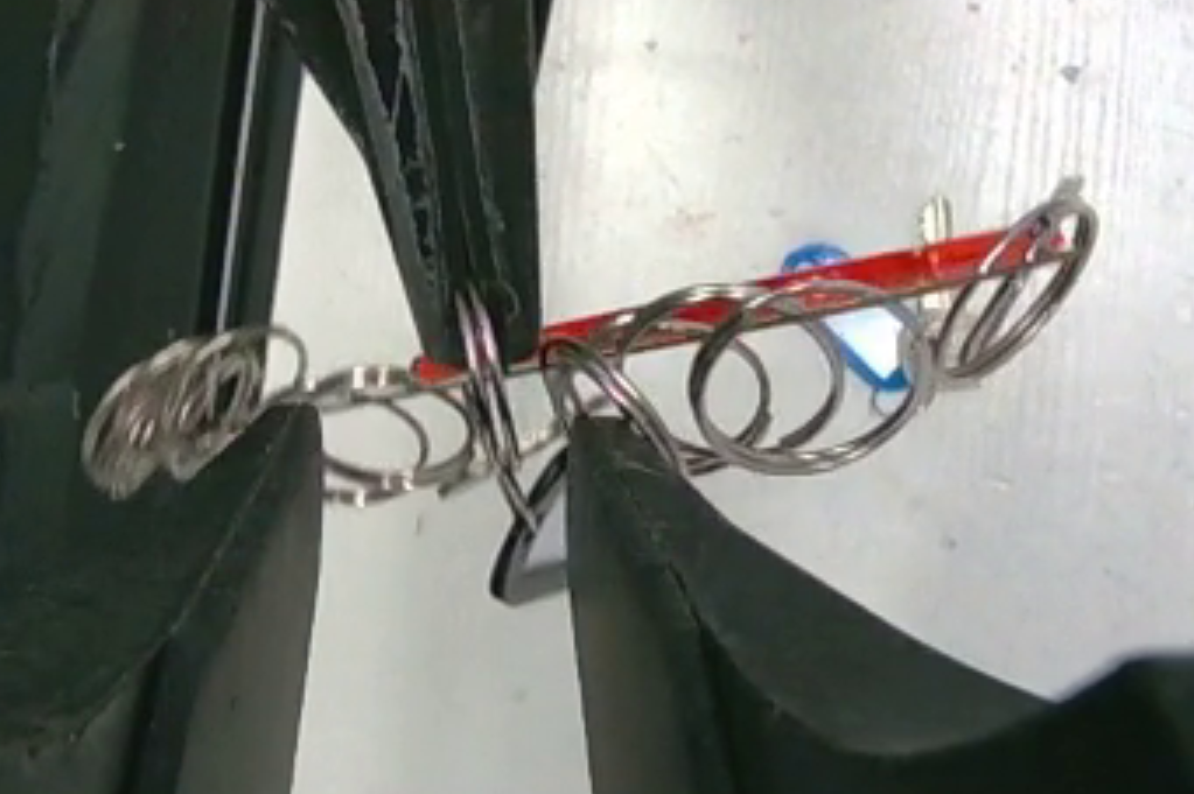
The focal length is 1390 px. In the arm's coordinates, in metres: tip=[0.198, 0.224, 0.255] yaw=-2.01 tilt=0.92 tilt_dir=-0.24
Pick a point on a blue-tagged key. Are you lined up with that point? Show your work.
Blue-tagged key: at (884, 351)
Where the gripper would land, going straight down: (679, 368)
Offset right in the picture ≈ 0.056 m
Offset up in the picture ≈ 0.005 m
Picture right, in the arm's axes = (cos(yaw), sin(yaw)) = (cos(-2.01), sin(-2.01)) = (-0.425, -0.905)
Picture up, in the arm's axes = (-sin(yaw), cos(yaw)) = (0.905, -0.425)
Move = offset right · picture right + offset up · picture up = 0.056 · (-0.425, -0.905) + 0.005 · (0.905, -0.425) = (-0.019, -0.053) m
New position = tip + move = (0.198, 0.224) + (-0.019, -0.053) = (0.179, 0.171) m
Length of the move = √((-0.019)² + (-0.053)²) = 0.056 m
Lined up (within 0.02 m)? 0.056 ≥ 0.02, so no
